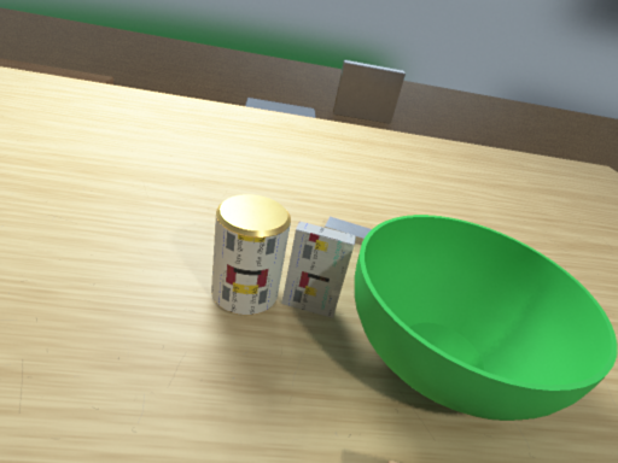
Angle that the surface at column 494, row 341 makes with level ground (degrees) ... 31
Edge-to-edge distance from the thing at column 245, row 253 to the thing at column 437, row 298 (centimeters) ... 7.2
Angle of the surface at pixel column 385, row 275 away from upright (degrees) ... 38
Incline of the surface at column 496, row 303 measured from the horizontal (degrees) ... 49
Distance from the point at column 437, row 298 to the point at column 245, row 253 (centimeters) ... 24.2
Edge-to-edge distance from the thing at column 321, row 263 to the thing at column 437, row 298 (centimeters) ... 0.7
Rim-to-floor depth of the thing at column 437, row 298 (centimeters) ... 10.2
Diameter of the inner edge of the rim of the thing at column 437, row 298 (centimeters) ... 22.1
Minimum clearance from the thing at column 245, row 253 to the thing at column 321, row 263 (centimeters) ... 0.6
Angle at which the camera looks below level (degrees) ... 33
